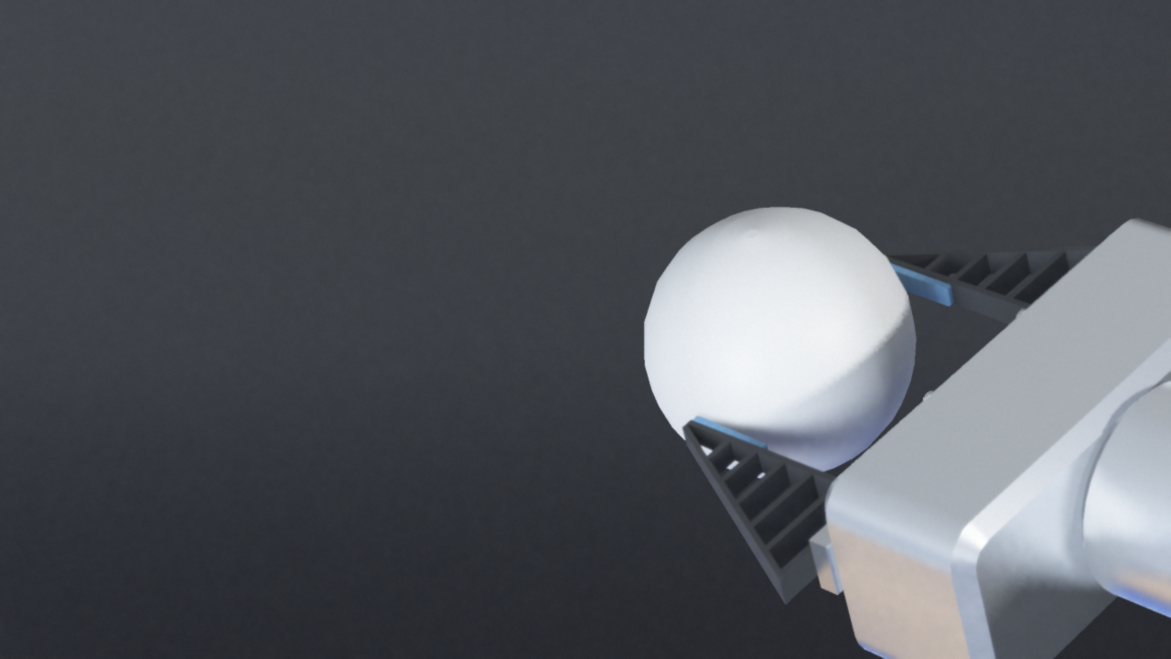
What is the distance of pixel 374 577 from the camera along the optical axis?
163.2 cm

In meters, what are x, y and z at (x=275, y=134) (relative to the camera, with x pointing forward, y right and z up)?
(1.278, -0.109, 0.069)

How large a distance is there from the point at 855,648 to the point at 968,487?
3.041 ft

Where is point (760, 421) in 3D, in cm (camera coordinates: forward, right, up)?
(86.2, 4.2, -2.2)

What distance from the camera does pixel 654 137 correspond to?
1.28 metres

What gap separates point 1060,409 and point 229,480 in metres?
0.78

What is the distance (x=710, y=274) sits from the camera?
86.6 centimetres

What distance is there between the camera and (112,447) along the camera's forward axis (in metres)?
1.51

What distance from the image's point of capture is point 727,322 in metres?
0.86

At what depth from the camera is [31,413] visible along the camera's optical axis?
148.1 centimetres

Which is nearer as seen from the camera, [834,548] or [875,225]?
[834,548]

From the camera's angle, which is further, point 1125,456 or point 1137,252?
point 1137,252

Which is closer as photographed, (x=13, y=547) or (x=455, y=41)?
(x=455, y=41)

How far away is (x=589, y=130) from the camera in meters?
1.27

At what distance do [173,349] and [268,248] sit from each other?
0.10m

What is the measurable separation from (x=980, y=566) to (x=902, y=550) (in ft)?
0.06

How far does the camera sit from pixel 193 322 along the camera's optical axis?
1408mm
